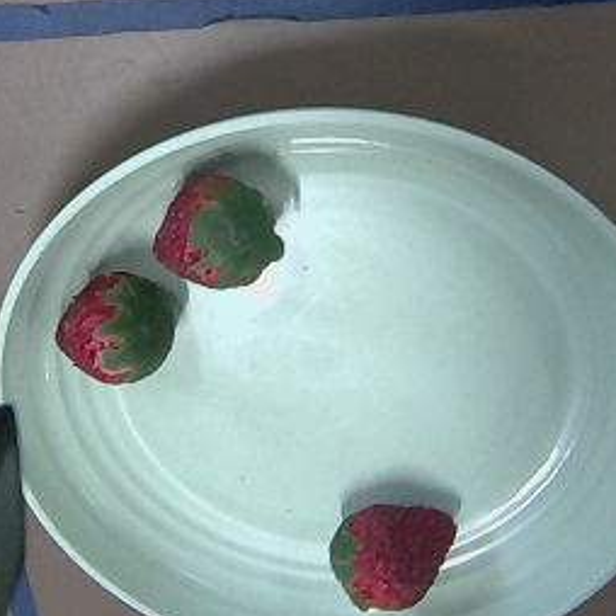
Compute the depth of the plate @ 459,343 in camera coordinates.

32.6 centimeters

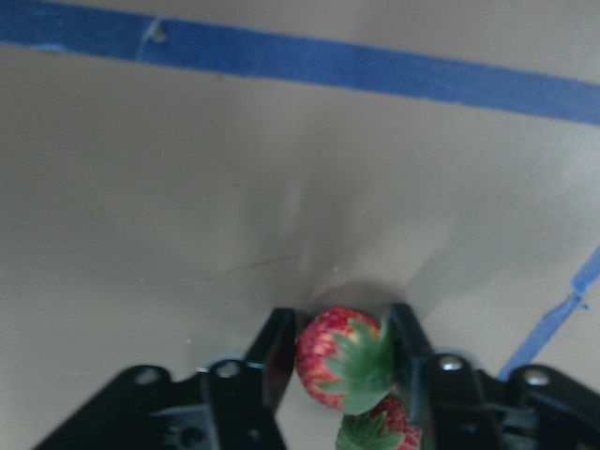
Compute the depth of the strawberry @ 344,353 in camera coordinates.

13.1 centimeters

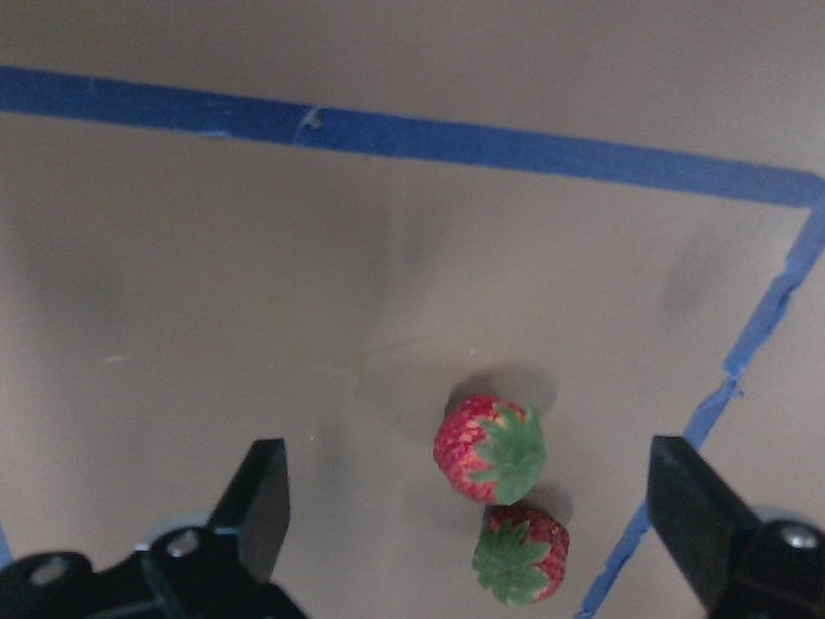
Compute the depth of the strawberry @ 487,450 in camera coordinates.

16.7 centimeters

